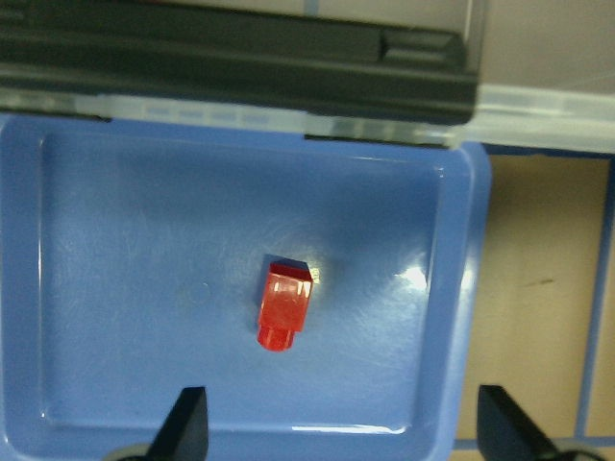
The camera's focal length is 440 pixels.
How far must I push the gripper forward so the fingertips line up with the red block? Roughly is fine. -> About 16 cm.
Where does the red block sit, left or right, with respect to the gripper? -> Left.
